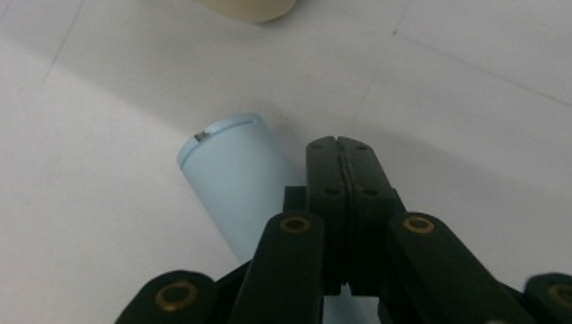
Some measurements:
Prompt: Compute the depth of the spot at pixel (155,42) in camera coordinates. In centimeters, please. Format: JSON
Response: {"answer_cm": 14.3}

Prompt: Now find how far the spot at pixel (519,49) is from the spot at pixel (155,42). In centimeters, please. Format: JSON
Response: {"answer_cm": 13.4}

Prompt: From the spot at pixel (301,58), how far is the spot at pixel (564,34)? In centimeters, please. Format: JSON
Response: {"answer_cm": 9.2}

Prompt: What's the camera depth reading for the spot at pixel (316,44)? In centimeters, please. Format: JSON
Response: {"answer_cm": 13.3}

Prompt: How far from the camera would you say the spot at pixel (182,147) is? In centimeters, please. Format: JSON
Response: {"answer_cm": 12.9}

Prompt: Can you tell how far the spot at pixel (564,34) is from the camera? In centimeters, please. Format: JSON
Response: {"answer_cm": 11.8}

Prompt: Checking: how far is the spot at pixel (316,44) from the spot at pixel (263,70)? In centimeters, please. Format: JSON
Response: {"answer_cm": 2.2}

